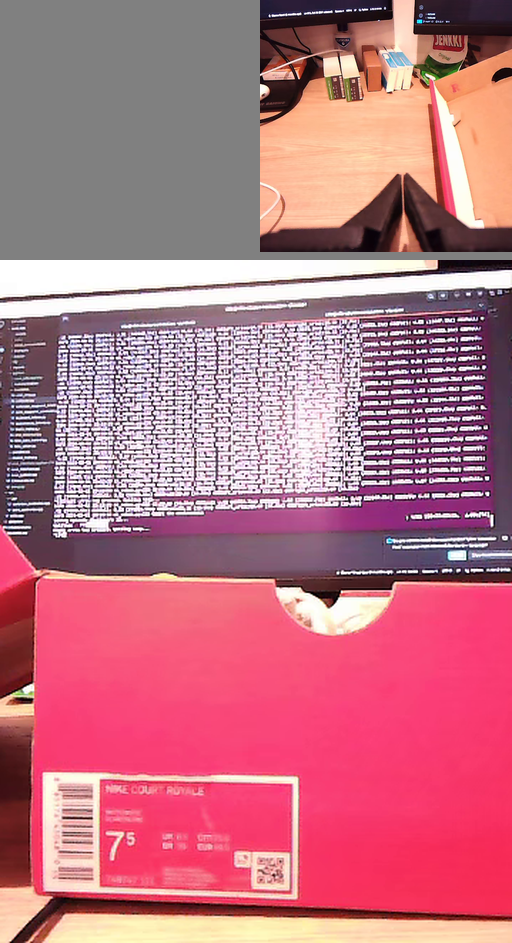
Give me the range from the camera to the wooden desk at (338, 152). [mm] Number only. 339
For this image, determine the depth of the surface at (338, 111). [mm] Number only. 435
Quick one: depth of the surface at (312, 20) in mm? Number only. 452
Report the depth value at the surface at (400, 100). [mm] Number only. 463
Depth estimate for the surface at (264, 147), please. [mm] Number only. 353
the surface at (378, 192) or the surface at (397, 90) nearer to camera surface at (378, 192)
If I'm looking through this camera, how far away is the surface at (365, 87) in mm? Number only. 517
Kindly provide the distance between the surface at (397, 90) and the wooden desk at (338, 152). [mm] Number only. 219
